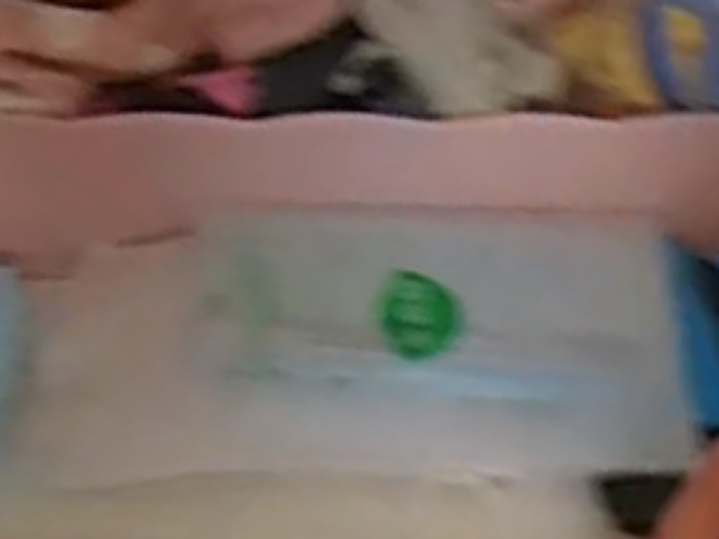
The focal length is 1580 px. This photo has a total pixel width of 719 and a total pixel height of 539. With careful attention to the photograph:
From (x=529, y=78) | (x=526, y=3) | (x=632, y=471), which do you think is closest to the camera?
(x=632, y=471)

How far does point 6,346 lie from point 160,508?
7.4 centimetres

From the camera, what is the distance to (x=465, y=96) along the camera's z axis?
47.0 centimetres

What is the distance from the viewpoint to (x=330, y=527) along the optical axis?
1.419 feet

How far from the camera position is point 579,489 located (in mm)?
432

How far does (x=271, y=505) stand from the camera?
0.431 m

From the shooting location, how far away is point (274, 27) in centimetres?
47.0

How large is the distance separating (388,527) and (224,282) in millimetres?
84

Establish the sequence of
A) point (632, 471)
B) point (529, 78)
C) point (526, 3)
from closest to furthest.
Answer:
point (632, 471)
point (529, 78)
point (526, 3)

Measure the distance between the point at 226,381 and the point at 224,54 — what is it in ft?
0.339

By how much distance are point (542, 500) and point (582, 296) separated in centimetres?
6.2

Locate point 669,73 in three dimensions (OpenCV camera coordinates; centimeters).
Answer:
(9.2, -5.8, 47.0)

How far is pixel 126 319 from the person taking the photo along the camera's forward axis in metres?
0.454

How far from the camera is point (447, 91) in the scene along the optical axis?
1.541 ft

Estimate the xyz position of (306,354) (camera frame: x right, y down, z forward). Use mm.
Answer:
(-15, 24, 439)

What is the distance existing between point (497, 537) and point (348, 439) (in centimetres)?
4.9

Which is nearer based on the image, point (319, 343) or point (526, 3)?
point (319, 343)

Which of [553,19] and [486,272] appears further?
[553,19]

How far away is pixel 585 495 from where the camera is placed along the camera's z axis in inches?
16.98

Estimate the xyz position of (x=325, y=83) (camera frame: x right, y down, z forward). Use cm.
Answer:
(-1.0, -5.6, 48.3)

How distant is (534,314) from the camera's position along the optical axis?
1.484ft

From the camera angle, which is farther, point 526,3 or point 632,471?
point 526,3

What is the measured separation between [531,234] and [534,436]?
0.214 ft
